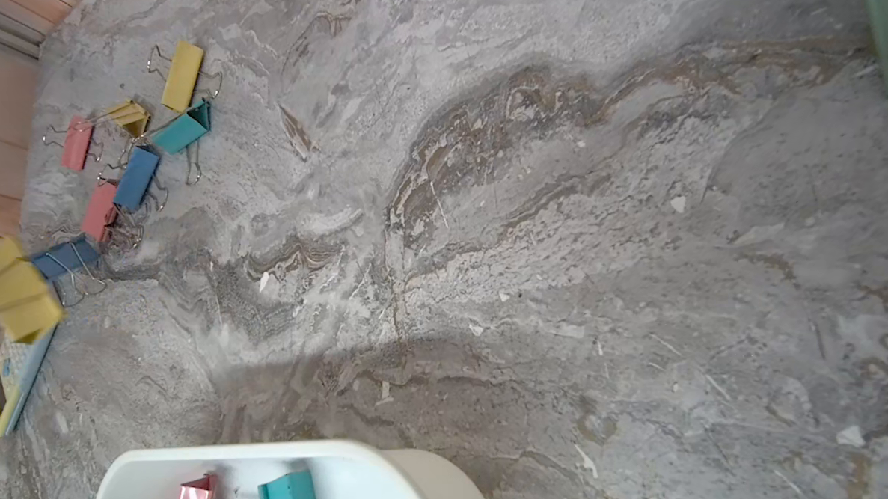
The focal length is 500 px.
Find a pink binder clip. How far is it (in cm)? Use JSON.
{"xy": [102, 209], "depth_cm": 47.3}
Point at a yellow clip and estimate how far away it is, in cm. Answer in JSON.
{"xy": [186, 63], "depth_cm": 41.8}
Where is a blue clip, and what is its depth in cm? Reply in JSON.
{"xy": [141, 166], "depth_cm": 43.7}
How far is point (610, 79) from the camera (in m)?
0.215
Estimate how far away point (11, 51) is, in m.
0.713
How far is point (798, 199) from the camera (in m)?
0.171
